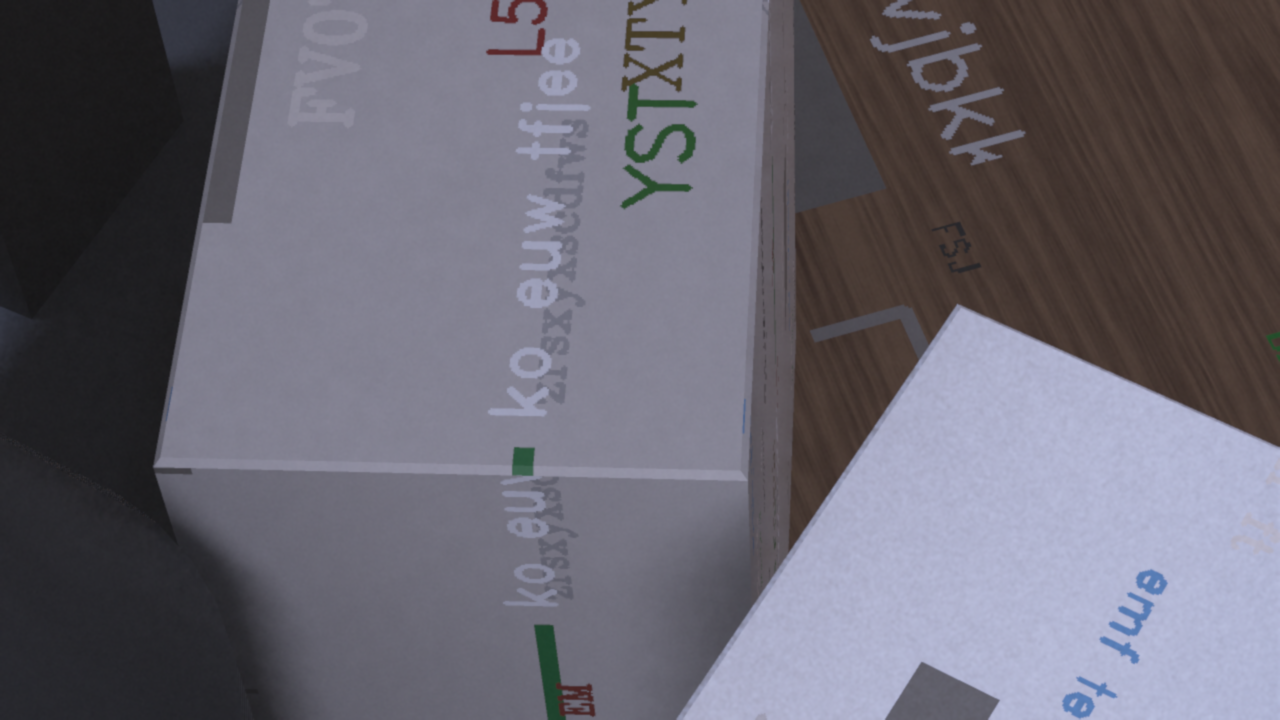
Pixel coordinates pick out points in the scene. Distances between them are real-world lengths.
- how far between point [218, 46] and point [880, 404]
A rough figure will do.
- About 16 centimeters apart.
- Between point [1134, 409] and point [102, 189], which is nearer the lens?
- It looks like point [1134, 409] is nearer.
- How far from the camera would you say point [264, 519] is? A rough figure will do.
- Maybe 34 centimeters.
